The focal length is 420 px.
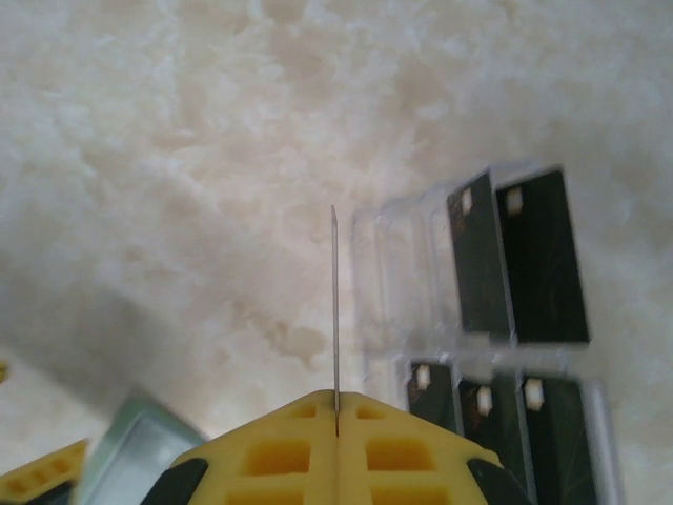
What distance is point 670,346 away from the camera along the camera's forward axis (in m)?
0.283

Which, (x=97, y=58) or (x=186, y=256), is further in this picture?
(x=97, y=58)

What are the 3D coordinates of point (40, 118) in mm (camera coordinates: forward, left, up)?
(348, 252, 118)

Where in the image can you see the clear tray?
[400, 264]

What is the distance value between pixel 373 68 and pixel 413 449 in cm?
31.7

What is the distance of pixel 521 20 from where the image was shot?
325 mm

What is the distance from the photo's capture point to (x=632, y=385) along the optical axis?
0.281 metres

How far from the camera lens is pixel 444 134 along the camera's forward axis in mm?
317

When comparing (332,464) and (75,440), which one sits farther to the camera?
(75,440)

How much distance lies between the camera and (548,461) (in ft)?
0.628

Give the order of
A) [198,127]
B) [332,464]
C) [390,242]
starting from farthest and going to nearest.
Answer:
[198,127], [390,242], [332,464]

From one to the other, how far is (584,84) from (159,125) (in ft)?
1.105

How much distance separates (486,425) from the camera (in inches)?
8.50

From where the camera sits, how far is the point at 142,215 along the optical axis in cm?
32.8

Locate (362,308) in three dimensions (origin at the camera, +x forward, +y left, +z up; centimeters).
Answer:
(30.3, -1.9, -3.8)

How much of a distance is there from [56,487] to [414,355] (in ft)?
0.726

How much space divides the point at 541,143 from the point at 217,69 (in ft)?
0.867

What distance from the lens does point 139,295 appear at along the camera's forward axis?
1.048ft
